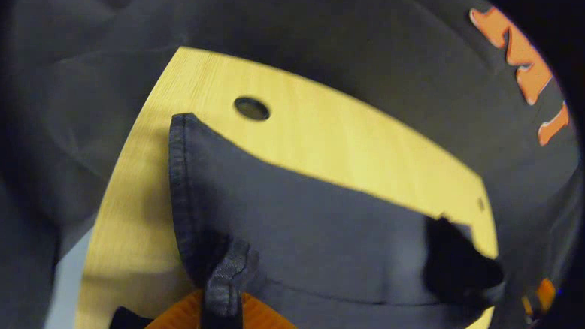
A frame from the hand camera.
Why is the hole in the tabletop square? The hole isn't square; it is rounded.
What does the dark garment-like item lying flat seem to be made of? Fabric
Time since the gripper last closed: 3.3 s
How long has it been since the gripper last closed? 3.3 seconds
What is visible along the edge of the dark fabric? A line of stitching runs along the fabric's hem.
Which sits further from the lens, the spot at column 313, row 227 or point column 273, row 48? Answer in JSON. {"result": "point column 273, row 48"}
